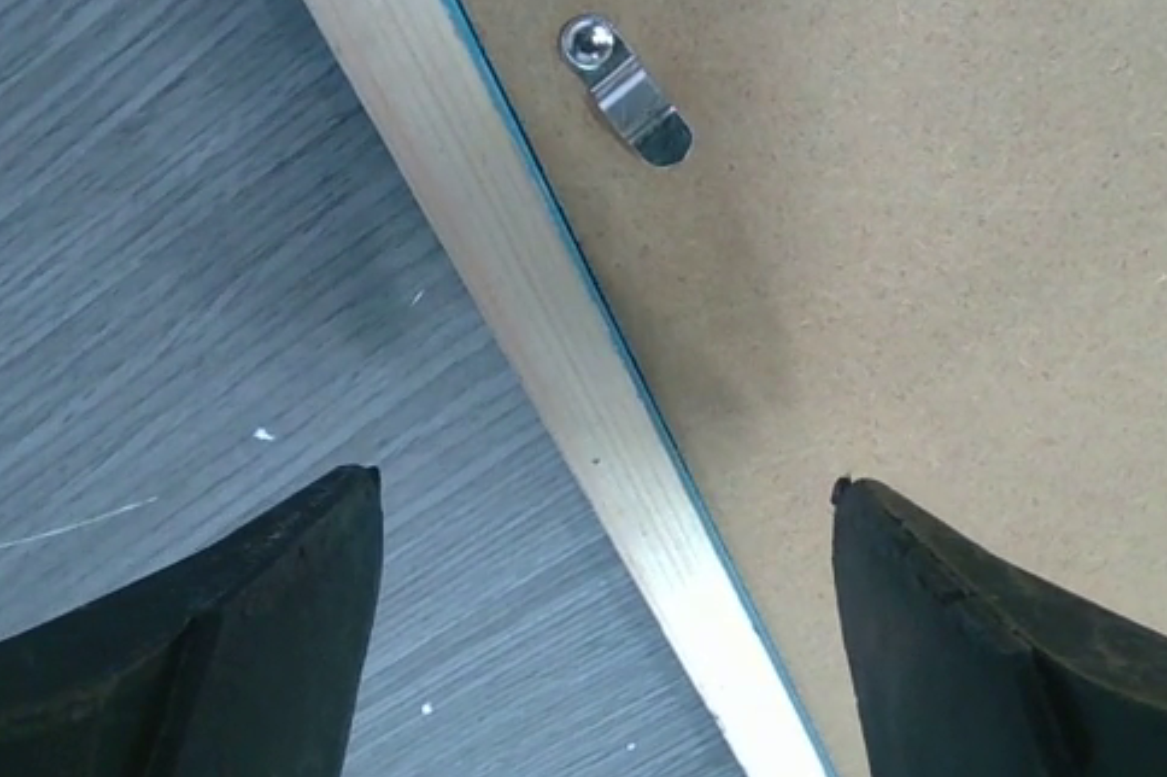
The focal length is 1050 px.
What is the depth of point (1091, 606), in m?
0.092
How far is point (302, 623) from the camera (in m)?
0.110
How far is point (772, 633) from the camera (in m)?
0.202
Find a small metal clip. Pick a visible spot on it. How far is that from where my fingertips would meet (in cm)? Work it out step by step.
Where the fingertips would meet: pixel (604, 489), depth ≈ 14.9 cm
Small metal clip: pixel (640, 114), depth ≈ 14.1 cm
Forward = object depth − fingertip depth = 14.1 − 14.9 = -0.8 cm
Right of the fingertips ≈ 0.5 cm
Down from the fingertips ≈ -5.2 cm
Total distance = √(forward² + right² + down²) = √((-0.8)² + 0.5² + (-5.2)²) = 5.3 cm
